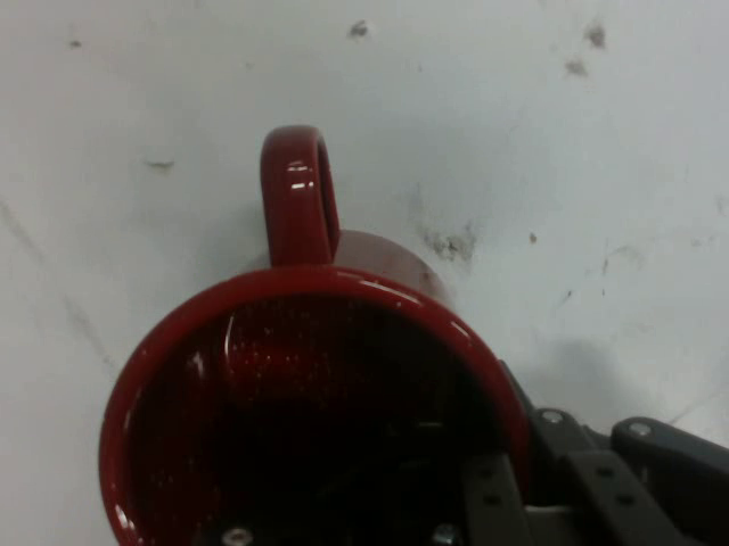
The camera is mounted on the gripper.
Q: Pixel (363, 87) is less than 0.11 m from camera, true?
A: No
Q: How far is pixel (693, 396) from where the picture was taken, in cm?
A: Approx. 25.7 cm
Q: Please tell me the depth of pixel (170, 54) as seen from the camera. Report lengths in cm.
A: Approx. 25.9 cm
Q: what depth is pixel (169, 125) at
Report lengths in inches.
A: Approx. 10.4 in
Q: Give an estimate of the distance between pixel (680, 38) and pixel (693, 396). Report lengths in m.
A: Approx. 0.128 m
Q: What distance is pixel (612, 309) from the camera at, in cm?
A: Approx. 25.4 cm
